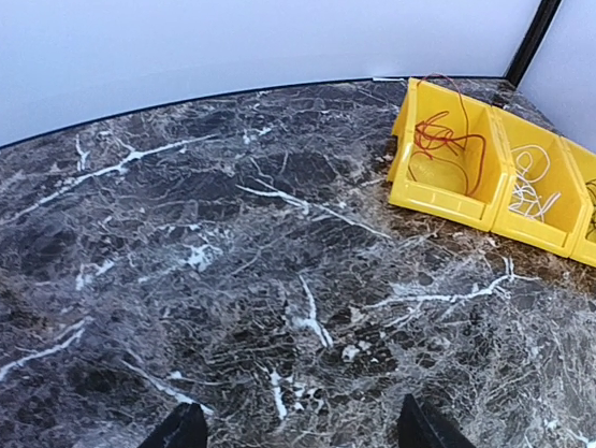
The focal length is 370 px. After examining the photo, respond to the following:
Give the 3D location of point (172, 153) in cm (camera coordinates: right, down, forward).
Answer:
(-14.6, -8.2, 40.6)

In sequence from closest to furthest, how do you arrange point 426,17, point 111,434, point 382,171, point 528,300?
point 111,434 → point 528,300 → point 382,171 → point 426,17

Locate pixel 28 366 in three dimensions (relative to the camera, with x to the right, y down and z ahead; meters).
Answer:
(-0.230, 0.122, 0.240)

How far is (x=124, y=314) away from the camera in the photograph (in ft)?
0.940

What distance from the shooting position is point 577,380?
291mm

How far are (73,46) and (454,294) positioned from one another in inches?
20.58

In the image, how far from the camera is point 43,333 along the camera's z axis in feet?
0.855

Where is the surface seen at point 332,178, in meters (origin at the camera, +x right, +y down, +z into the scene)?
(0.039, -0.051, 0.412)

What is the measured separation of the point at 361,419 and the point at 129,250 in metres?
0.254

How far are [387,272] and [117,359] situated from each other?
0.256 m

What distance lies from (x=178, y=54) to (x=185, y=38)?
25mm

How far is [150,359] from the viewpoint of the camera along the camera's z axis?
26.8 cm

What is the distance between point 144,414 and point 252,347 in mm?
104

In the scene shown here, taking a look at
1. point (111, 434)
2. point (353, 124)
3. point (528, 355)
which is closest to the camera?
point (111, 434)

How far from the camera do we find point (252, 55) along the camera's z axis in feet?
1.591

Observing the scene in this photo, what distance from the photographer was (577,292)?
36.1 cm

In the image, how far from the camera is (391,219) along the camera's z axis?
0.388 metres

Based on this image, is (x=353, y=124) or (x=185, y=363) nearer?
(x=185, y=363)

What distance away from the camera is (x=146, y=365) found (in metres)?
0.264

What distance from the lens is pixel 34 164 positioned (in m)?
0.370

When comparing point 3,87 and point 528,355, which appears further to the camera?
point 3,87

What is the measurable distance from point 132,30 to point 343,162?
313 mm

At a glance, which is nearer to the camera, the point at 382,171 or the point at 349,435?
the point at 349,435
